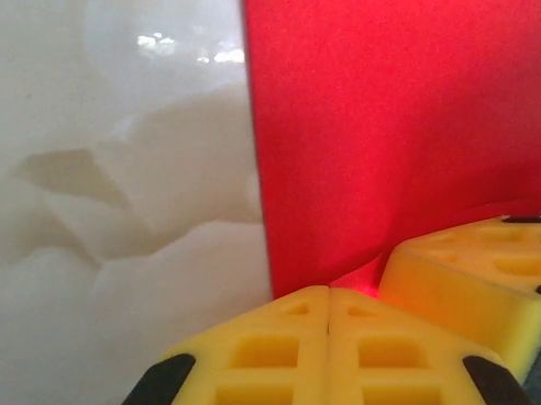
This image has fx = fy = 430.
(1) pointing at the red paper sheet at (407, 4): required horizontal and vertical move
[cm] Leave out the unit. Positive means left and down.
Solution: [-1.6, -6.0]
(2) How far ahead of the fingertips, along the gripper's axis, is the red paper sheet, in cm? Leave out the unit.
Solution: 2.5
